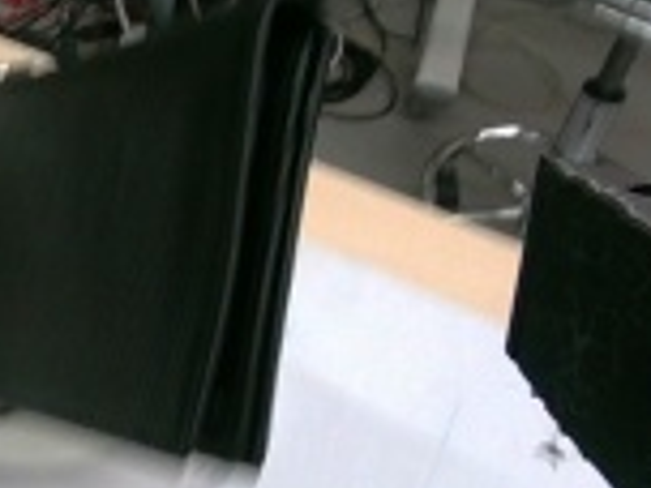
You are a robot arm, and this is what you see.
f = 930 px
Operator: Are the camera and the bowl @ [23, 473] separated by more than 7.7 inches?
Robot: Yes
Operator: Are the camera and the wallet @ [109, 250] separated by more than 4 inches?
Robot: Yes
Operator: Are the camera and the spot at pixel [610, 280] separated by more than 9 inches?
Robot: No
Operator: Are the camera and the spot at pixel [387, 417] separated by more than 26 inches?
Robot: No
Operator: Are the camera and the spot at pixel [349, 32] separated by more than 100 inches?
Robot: No
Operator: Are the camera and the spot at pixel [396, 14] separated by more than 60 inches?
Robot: Yes
